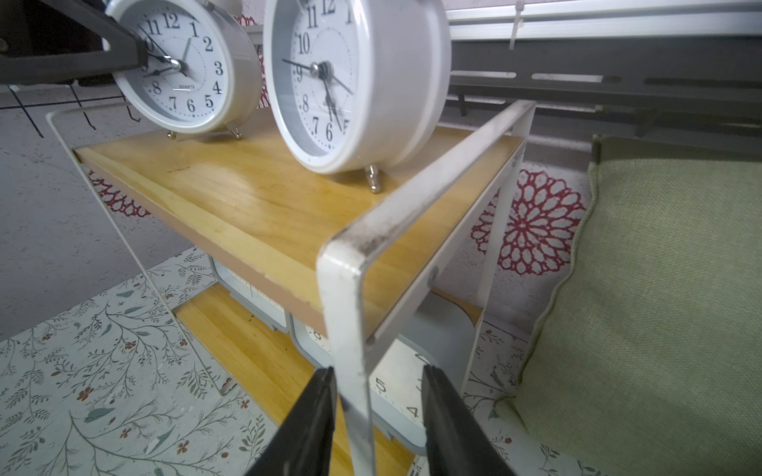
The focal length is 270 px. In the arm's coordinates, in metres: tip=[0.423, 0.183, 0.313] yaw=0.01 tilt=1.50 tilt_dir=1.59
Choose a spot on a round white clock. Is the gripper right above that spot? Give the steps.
Round white clock: pixel (358, 56)
Spot straight below the gripper: (379, 384)
Gap right in the picture: about -0.005 m
Gap up in the picture: about 0.051 m
Picture right, in the arm's axes = (cos(yaw), sin(yaw)) = (cos(0.01), sin(0.01)) = (1.000, 0.010)
Picture up, in the arm's axes = (-sin(yaw), cos(yaw)) = (-0.010, 1.000)
Move = gap right * picture right + gap up * picture up = -0.005 * (1.000, 0.010) + 0.051 * (-0.010, 1.000) = (-0.006, 0.051) m
New position = tip + move = (0.423, 0.183) + (-0.006, 0.051) = (0.417, 0.234) m
Distance to move = sqrt((-0.006)^2 + 0.051^2) = 0.051 m
Lined up (within 0.02 m)? 0.051 >= 0.02, so no
